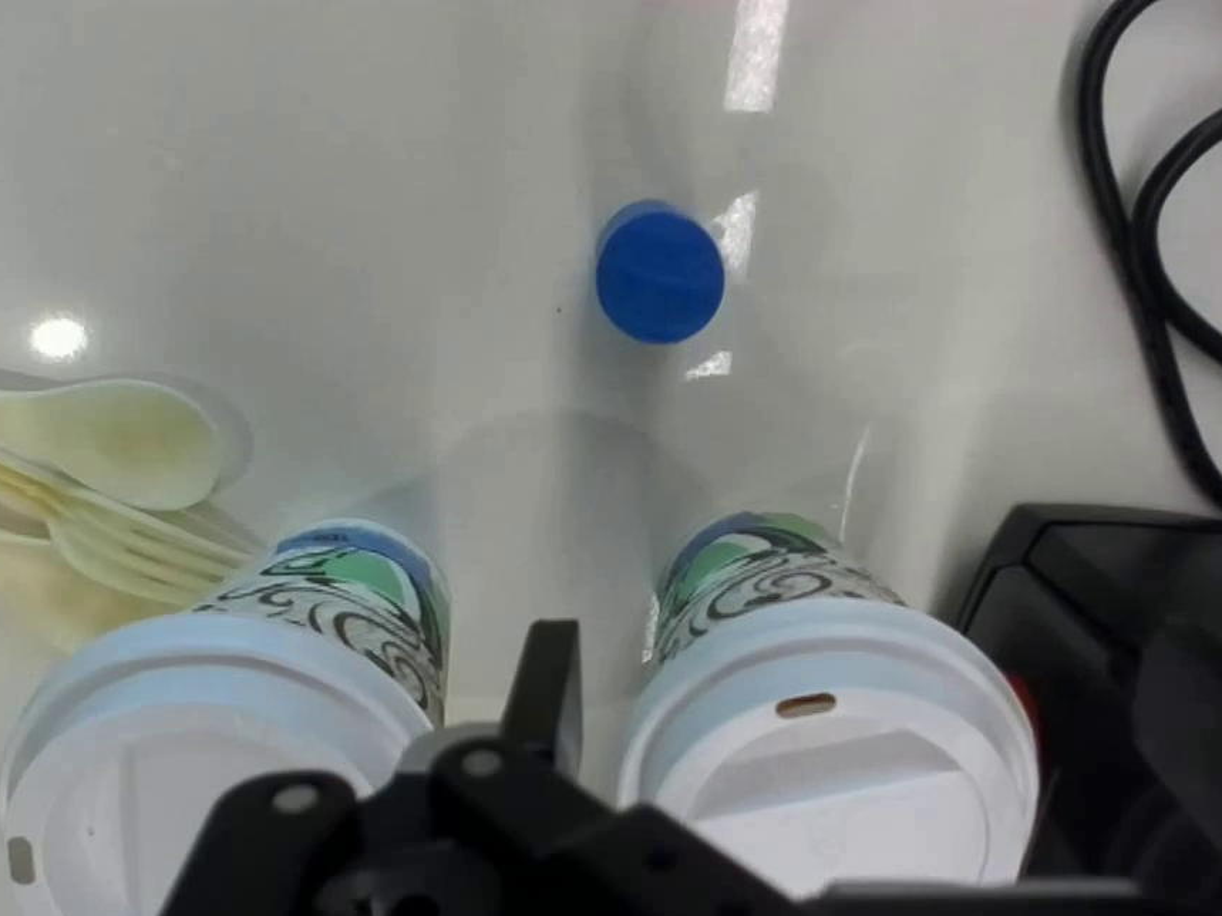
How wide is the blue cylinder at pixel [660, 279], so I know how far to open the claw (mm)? 30 mm.
